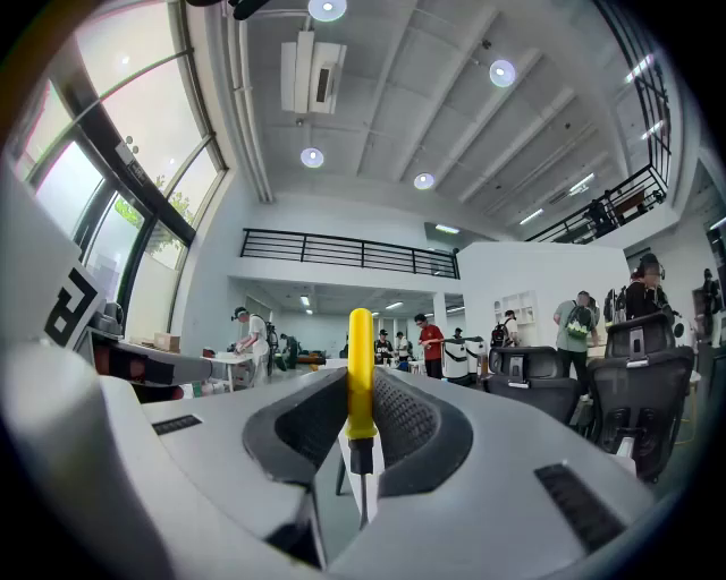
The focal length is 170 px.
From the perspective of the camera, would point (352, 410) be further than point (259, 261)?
No

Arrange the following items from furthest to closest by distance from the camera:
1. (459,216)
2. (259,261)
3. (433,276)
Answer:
1. (459,216)
2. (433,276)
3. (259,261)

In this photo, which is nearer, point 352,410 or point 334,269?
point 352,410

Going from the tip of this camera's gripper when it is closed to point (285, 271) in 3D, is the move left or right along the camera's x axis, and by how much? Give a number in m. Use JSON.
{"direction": "left", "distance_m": 1.764}

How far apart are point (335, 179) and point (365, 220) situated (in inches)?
64.06

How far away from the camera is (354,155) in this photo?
156.66 inches

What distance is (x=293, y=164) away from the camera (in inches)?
160.20

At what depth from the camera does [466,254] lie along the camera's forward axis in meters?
4.289

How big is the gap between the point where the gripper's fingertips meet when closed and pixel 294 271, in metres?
3.962

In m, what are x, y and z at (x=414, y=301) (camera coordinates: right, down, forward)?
(1.705, 0.470, 5.577)

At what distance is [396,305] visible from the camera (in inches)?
231.74

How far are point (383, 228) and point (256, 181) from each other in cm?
363.3

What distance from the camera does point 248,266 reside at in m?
3.543

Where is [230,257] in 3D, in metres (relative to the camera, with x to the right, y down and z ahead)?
(-3.115, -0.709, 3.420)

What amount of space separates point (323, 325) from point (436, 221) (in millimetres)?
5696

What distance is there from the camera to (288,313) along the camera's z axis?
21.793 feet

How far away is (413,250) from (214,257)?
15.796 feet

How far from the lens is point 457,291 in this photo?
448.7cm

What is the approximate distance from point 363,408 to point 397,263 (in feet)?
14.972

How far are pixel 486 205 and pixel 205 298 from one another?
8575mm

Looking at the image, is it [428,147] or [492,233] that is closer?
[428,147]

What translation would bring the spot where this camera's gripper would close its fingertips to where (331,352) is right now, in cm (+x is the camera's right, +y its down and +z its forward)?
(-127.4, 258.8, 653.4)

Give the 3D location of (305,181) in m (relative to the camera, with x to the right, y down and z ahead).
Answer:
(-1.681, -3.097, 4.402)

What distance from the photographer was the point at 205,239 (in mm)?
2471

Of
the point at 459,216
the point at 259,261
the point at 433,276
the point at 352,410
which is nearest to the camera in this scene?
the point at 352,410

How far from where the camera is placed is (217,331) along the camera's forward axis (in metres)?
2.961

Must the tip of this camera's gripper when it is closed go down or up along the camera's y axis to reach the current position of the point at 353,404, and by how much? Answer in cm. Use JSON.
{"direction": "down", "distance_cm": 2.1}
